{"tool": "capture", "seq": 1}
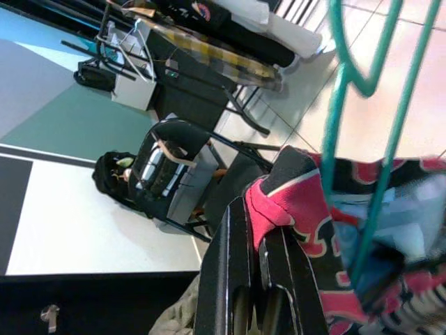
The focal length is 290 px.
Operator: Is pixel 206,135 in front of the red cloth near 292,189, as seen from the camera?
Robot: No
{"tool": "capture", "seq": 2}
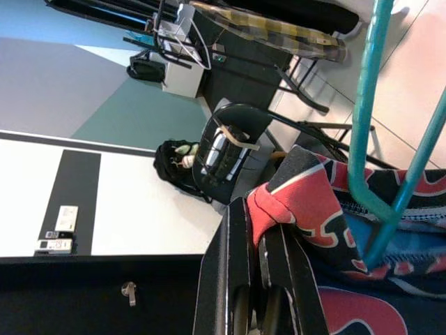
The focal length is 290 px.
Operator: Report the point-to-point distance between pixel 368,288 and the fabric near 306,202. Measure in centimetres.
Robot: Approximately 4.8 centimeters
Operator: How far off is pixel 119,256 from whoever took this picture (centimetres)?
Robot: Approximately 117.3 centimeters
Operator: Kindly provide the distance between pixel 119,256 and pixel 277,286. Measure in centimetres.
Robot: Approximately 125.0 centimeters
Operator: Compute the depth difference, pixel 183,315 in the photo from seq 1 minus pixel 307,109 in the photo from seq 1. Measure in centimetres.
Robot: Approximately -19.5 centimeters
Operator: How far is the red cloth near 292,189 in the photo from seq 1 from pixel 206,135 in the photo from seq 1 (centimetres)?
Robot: Approximately 84.4 centimeters
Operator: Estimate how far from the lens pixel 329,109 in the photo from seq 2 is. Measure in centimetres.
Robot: Approximately 122.8 centimeters
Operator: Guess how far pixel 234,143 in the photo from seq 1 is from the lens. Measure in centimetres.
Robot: Approximately 90.5 centimeters
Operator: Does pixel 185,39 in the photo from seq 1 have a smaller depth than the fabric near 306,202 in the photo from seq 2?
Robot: No
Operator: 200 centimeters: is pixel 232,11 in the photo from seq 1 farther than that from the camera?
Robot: No
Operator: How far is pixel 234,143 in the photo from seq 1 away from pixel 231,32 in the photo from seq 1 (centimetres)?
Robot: Approximately 48.4 centimeters
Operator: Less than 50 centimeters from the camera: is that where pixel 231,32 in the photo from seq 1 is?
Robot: No
